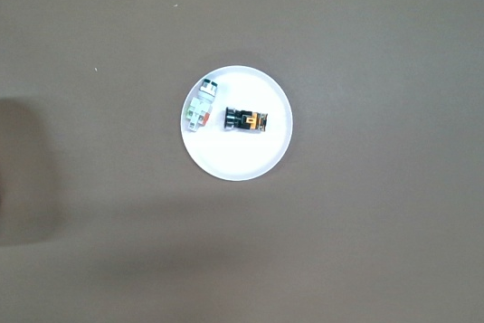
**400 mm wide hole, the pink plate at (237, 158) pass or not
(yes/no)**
yes

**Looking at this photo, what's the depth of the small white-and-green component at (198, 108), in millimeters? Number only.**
554

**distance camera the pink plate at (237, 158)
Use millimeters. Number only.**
602

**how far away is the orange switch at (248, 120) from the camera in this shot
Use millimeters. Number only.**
566

